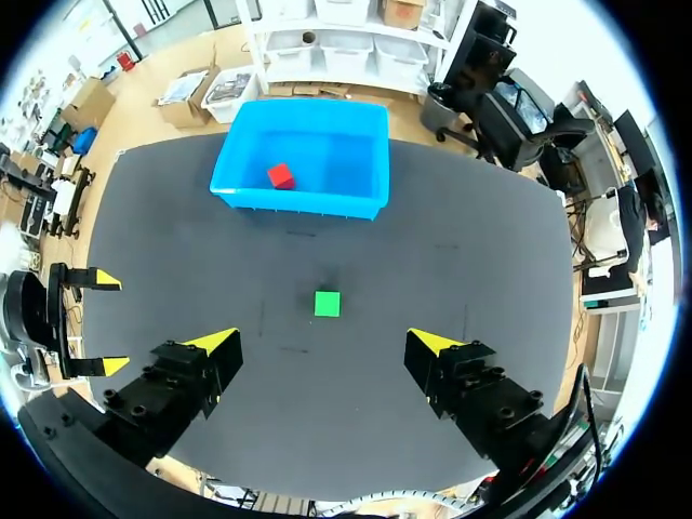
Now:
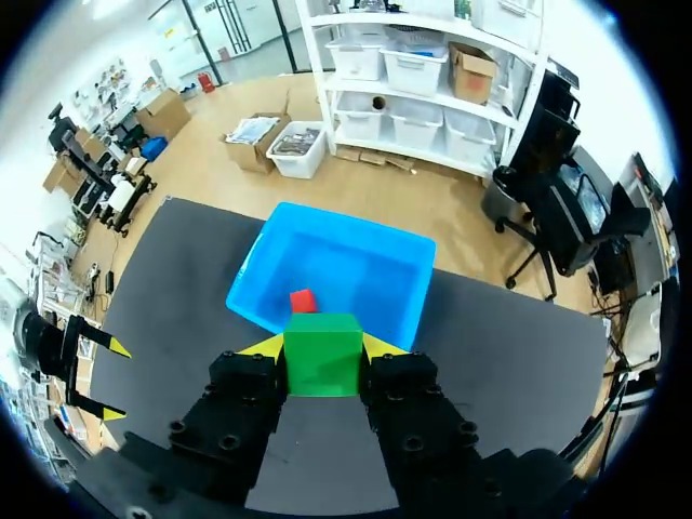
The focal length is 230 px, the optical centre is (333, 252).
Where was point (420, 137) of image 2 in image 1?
[351, 64]
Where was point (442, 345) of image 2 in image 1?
[413, 195]
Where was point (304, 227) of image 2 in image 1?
[267, 122]
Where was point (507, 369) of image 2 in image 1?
[477, 216]
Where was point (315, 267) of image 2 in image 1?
[283, 152]
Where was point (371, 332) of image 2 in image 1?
[347, 193]
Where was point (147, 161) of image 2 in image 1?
[81, 156]
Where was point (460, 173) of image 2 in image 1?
[395, 93]
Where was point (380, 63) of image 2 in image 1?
[308, 3]
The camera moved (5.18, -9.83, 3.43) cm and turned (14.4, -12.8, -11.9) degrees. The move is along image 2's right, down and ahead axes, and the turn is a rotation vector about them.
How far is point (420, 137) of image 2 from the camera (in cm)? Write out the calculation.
In image 1: (351, 64)
Lens distortion: too large to triangulate
Estimated depth ≈ 112.3 cm
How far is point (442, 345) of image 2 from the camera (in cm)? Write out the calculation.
In image 1: (413, 195)
Lens distortion: too large to triangulate
Estimated depth ≈ 26.5 cm
